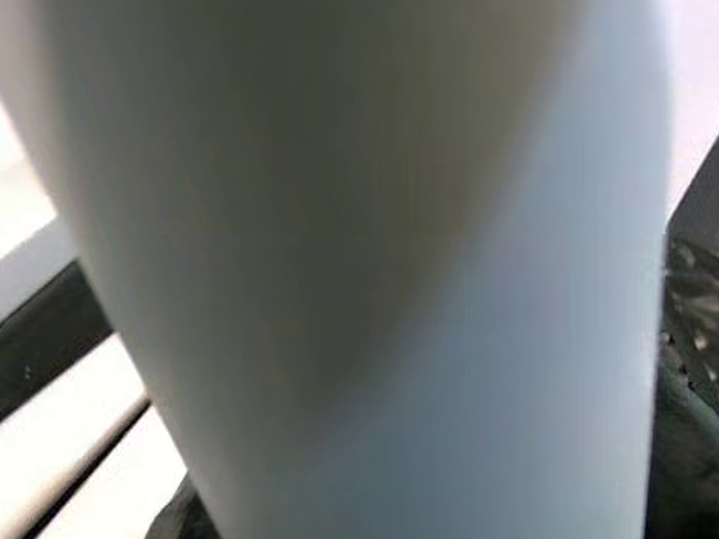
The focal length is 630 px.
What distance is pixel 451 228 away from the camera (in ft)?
0.153

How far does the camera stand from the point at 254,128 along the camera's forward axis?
0.044m

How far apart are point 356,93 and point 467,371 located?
0.024 meters

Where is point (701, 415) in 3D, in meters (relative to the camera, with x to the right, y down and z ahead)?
(0.038, 0.016, 0.066)

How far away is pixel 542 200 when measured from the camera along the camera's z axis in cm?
4.8

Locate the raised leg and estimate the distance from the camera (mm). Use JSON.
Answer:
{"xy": [370, 276], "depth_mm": 48}

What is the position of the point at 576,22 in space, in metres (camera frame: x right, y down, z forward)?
(0.016, -0.018, 0.045)

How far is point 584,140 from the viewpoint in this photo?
0.048 metres

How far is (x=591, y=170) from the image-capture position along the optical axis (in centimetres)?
4.9

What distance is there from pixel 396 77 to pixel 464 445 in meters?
0.031

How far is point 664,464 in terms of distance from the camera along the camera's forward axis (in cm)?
6.1

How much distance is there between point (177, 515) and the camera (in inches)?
2.59

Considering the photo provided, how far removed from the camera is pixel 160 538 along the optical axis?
6.5cm

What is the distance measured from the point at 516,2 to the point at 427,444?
3.5 centimetres
